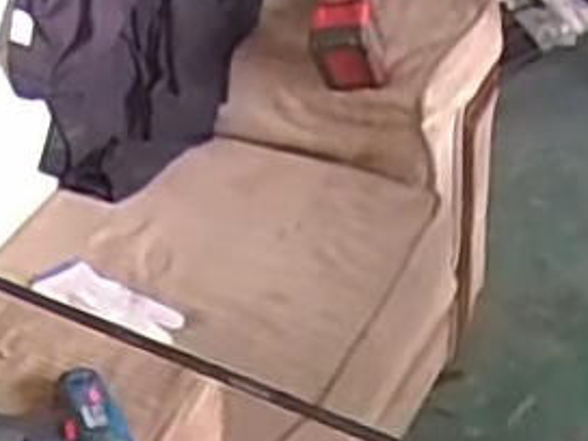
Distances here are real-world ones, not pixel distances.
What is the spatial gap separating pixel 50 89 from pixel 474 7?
0.575 meters

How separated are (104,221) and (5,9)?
0.329 m

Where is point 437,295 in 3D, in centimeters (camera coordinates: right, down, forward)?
(18.5, 9.6, 169.5)

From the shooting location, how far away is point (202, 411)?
1.290 metres

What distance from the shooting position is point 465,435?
186.2cm

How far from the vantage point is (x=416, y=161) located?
5.712ft

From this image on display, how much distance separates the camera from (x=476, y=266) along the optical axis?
6.818 ft

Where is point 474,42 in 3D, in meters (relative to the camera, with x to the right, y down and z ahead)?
(0.242, -0.239, 1.759)

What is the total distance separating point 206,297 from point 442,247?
310 millimetres

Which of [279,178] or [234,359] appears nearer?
[234,359]

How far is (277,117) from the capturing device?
5.849 feet

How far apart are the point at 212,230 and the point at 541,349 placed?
2.073ft

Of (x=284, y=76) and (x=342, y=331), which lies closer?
(x=342, y=331)

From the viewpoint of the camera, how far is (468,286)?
80.93 inches

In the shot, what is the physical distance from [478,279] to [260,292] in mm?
586

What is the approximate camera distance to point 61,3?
1.765m

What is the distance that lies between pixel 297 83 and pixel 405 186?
0.199 meters

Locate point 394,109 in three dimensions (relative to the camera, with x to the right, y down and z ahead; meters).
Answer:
(0.130, -0.144, 1.696)

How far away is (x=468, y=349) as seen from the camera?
6.766 feet

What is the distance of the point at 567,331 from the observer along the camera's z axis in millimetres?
2074

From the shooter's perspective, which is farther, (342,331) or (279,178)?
(279,178)
